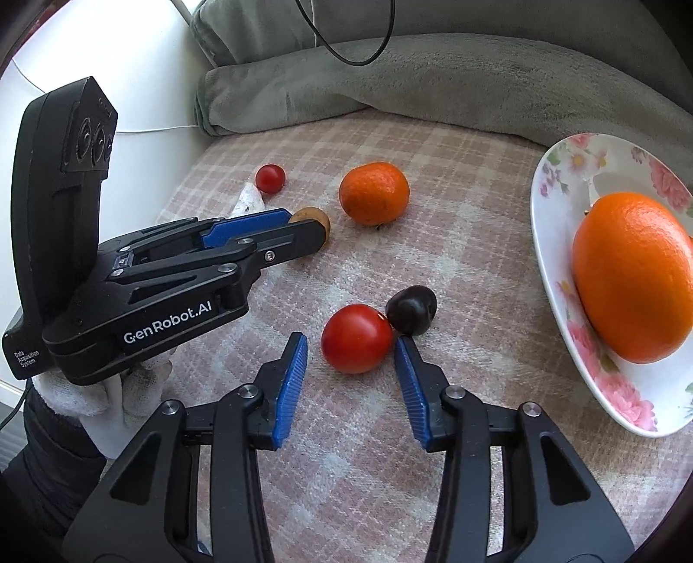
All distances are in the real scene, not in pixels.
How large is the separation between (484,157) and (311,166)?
5.43 inches

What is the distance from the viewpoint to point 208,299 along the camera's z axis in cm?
8.1

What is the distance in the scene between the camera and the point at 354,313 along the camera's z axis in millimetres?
115

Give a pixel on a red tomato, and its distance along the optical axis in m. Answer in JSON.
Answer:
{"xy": [356, 338], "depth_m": 0.110}

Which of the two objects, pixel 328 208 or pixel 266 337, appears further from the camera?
pixel 328 208

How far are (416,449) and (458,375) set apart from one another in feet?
0.131

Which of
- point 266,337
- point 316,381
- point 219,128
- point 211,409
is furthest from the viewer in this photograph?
point 219,128

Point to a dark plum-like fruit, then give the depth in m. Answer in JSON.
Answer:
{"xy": [410, 310], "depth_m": 0.113}

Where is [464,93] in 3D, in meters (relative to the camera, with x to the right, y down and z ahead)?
(0.086, -0.134, 0.152)

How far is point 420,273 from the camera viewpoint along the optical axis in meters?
0.141

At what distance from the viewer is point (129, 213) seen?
0.276 metres

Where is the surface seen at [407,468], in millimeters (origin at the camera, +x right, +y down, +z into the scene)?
(27, 90, 97)

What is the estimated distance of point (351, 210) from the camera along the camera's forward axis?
0.493ft

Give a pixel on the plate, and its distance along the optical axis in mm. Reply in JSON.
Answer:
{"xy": [550, 260], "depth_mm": 89}

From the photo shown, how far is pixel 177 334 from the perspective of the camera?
0.074m

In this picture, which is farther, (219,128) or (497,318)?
(219,128)

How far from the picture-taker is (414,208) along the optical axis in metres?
0.160

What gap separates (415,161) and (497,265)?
97 millimetres

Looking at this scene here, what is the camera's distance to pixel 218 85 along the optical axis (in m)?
0.264

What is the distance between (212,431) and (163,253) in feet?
0.361
